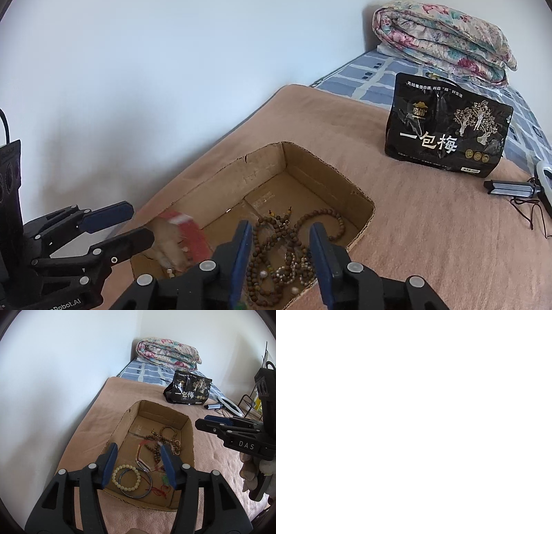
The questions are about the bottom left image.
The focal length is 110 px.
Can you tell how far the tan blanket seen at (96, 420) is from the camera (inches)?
12.3 in
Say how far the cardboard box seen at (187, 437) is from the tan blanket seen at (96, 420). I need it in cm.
26.9 cm
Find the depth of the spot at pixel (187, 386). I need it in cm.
41.8 cm
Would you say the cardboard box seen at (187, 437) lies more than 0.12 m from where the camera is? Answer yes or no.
yes
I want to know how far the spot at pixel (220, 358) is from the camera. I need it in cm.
114.5 cm
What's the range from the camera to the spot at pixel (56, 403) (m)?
0.196 m
